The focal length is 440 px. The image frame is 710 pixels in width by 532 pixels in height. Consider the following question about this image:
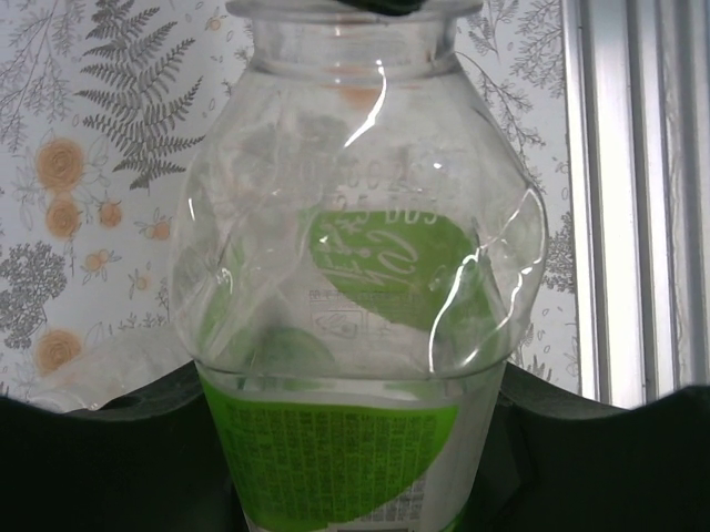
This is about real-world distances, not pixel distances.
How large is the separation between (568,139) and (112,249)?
33.6 centimetres

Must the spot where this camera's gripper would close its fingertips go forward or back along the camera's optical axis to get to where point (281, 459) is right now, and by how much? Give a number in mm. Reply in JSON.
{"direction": "back", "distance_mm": 81}

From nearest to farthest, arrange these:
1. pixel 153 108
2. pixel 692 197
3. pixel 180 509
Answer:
pixel 180 509 < pixel 692 197 < pixel 153 108

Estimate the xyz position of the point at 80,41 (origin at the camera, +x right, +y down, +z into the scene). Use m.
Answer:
(-0.206, -0.172, 0.328)

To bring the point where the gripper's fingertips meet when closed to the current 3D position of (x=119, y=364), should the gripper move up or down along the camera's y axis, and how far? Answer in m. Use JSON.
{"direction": "down", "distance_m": 0.055}

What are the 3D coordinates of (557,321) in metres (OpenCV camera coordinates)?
(0.139, 0.037, 0.290)

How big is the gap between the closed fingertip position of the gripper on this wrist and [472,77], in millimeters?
224

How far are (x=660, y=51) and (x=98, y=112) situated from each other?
0.398 m

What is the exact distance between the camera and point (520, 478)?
0.061m

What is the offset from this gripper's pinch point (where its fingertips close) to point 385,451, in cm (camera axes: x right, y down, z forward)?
(0.4, 0.9, -8.5)

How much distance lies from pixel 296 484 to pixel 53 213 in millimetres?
349

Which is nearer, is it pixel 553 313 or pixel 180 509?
pixel 180 509

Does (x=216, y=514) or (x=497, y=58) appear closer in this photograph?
(x=216, y=514)

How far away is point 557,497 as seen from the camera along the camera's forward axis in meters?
0.056

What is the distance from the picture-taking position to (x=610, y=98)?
0.939 feet

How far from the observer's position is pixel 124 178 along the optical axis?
0.324m

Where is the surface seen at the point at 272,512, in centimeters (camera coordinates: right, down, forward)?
(-1.4, 4.4, 7.6)

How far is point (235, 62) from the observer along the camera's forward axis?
314 mm

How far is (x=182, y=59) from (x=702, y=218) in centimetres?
37.6

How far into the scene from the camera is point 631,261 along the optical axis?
0.936 ft

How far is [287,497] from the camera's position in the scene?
0.073 metres

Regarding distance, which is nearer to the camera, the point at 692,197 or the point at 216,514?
the point at 216,514

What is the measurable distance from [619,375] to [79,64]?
450mm

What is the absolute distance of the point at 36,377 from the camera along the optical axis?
333mm

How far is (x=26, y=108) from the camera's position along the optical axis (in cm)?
33.3

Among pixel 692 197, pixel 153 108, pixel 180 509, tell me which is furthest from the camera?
pixel 153 108

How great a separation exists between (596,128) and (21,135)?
0.422 m
